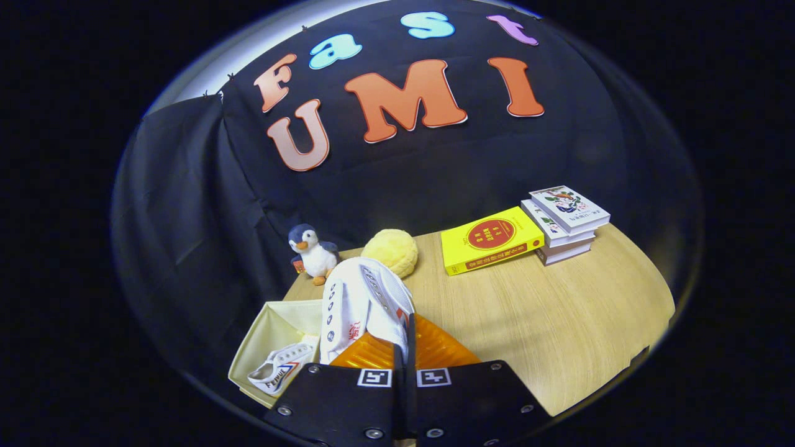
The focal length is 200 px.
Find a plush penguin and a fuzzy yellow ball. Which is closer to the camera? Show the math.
Plush penguin: pixel (312, 251), depth ≈ 60.1 cm
Fuzzy yellow ball: pixel (392, 251), depth ≈ 50.7 cm
Comparison: 50.7 < 60.1
Answer: fuzzy yellow ball
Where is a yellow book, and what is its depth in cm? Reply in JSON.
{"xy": [490, 247], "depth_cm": 46.5}
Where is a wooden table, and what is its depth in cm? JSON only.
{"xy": [559, 323], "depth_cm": 26.5}
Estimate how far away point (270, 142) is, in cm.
67.3
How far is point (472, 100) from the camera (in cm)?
49.7
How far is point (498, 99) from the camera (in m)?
0.475
